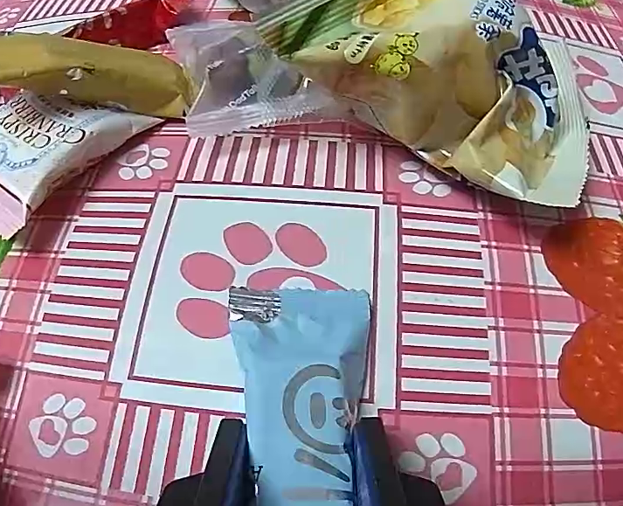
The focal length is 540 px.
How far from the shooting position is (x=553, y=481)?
4.64 inches

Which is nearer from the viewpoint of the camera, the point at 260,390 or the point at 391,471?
the point at 391,471

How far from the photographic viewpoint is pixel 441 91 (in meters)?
0.148

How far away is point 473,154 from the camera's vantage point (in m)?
0.151

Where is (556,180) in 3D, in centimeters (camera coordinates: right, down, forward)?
(7.3, -2.3, 14.9)

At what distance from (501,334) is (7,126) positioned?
172 millimetres

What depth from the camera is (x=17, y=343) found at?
13.8 centimetres

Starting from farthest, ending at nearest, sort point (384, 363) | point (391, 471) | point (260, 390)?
point (384, 363) > point (260, 390) > point (391, 471)

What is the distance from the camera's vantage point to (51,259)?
15.4 cm

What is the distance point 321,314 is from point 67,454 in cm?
7.5

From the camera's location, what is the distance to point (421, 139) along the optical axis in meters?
0.162

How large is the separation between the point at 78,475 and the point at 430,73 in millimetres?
143

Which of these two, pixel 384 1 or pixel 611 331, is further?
pixel 384 1

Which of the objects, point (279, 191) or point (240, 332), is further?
point (279, 191)

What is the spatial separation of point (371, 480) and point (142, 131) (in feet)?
0.493

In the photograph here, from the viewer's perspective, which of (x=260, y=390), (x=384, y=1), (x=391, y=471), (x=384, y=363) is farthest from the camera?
(x=384, y=1)

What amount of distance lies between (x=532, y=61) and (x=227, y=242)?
0.368 feet

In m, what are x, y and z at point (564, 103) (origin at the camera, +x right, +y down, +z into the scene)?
(0.092, -0.056, 0.177)

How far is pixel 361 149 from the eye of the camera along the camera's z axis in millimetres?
182

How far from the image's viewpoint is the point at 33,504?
11.2 centimetres

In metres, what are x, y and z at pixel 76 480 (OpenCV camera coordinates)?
(-0.059, 0.056, 0.117)

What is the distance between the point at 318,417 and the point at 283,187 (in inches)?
3.19

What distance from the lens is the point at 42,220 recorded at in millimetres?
163
